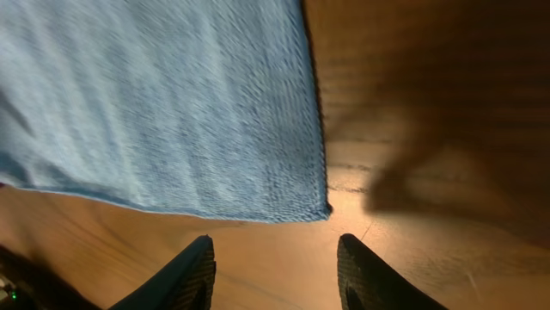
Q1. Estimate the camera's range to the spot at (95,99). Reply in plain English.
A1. The spot at (95,99) has a depth from the camera of 16.1 cm.

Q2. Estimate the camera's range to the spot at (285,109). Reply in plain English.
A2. The spot at (285,109) has a depth from the camera of 10.2 cm.

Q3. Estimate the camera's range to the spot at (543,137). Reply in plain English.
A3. The spot at (543,137) has a depth from the camera of 6.9 cm.

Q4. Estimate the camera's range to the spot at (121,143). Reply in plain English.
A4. The spot at (121,143) has a depth from the camera of 16.5 cm.

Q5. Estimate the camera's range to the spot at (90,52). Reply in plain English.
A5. The spot at (90,52) has a depth from the camera of 14.6 cm.

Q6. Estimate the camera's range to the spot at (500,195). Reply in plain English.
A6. The spot at (500,195) has a depth from the camera of 7.9 cm.

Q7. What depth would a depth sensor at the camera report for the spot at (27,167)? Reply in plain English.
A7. The spot at (27,167) appears at a camera distance of 25.2 cm.

